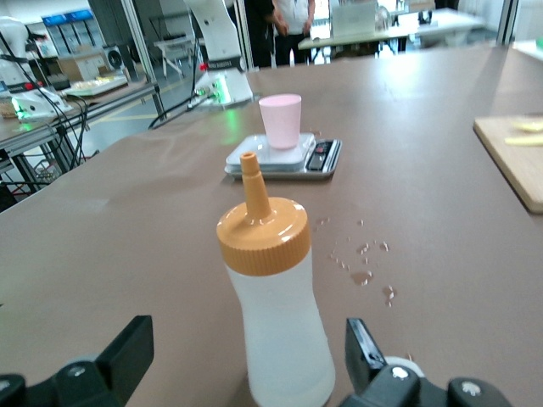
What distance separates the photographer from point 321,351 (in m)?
0.24

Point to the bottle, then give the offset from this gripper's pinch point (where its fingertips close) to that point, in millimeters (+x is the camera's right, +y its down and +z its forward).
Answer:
(276, 315), offset (12, 5, 28)

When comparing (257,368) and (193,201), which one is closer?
(257,368)

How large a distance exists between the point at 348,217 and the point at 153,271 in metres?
0.27

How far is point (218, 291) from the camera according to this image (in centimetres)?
36.9

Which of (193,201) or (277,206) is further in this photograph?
(193,201)

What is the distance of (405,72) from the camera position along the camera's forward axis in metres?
1.21

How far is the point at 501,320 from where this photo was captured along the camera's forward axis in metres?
0.29

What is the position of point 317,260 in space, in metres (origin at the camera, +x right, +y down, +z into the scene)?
(0.052, 0.066, 0.391)

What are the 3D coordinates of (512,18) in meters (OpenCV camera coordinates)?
(0.959, -0.749, 1.307)

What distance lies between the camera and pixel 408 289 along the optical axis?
0.33 meters

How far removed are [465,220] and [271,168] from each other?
304mm

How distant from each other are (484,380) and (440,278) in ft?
0.36

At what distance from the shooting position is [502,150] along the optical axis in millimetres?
532

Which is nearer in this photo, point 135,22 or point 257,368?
point 257,368

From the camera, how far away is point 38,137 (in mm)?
1314

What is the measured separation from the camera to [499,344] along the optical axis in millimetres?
270
